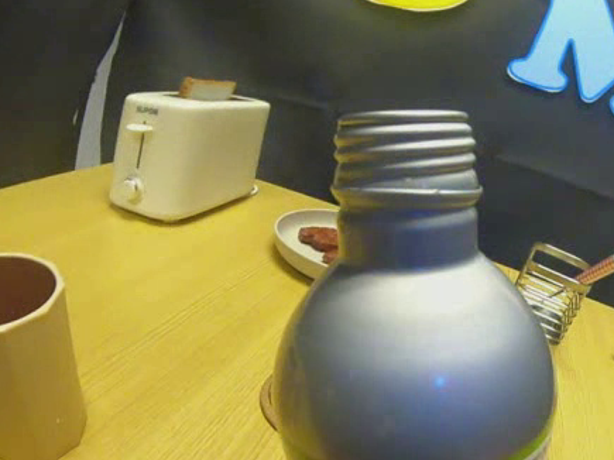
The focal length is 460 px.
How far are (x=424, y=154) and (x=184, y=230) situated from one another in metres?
0.518

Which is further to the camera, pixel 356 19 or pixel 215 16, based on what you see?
pixel 215 16

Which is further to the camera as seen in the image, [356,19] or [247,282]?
[356,19]

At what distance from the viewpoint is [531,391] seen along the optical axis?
73 millimetres

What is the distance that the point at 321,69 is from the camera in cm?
83.2

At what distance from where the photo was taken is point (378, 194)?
80 millimetres

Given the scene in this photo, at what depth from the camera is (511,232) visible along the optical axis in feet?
2.328

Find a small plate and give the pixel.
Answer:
(305, 241)

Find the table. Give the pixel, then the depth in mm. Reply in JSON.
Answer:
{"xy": [178, 347], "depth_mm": 338}

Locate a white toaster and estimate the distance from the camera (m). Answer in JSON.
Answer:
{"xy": [188, 153], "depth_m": 0.565}

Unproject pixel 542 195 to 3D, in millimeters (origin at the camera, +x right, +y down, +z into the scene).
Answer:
(373, -76, 678)

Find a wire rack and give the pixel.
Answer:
(556, 288)

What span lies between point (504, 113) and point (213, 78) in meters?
0.598

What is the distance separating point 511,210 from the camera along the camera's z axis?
0.705 meters

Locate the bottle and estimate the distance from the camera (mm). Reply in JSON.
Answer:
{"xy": [415, 390], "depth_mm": 70}

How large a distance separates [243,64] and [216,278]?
0.637 metres

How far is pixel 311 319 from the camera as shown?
86 mm

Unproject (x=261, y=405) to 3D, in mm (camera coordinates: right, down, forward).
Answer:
(-34, 129, 283)

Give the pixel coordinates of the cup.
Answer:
(2, 354)

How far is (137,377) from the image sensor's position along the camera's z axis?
0.988 feet

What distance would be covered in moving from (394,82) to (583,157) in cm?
35.3

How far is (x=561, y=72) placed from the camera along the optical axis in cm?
63.9

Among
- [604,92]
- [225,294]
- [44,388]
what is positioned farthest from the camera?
[604,92]
